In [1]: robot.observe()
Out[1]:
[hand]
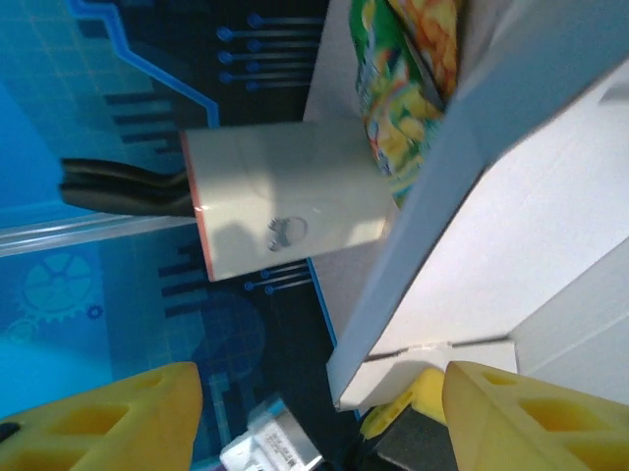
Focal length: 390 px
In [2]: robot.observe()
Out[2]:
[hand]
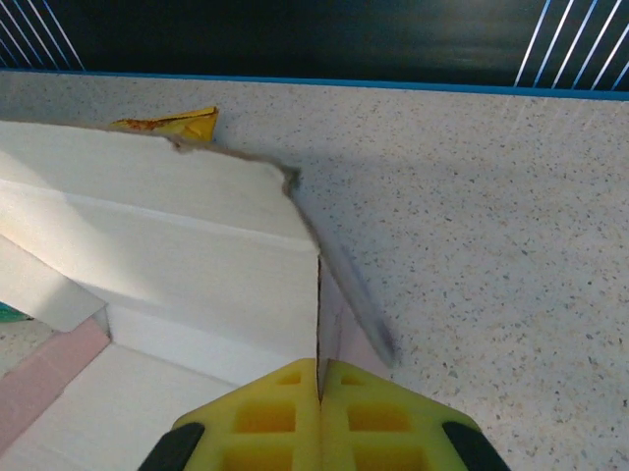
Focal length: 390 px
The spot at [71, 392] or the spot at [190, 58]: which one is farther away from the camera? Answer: The spot at [190, 58] is deeper.
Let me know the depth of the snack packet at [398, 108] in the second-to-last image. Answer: Around 295 millimetres.
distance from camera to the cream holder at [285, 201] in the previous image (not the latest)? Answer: That's 365 millimetres.
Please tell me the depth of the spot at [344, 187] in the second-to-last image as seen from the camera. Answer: Approximately 385 millimetres.
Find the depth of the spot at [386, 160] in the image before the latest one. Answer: The spot at [386, 160] in the image before the latest one sits about 354 millimetres away.
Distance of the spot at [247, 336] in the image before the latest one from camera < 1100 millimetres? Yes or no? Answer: Yes.
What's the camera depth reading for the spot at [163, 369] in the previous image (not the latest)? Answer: It's about 87 millimetres away.
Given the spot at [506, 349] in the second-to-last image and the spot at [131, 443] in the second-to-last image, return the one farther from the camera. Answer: The more distant is the spot at [506, 349] in the second-to-last image.
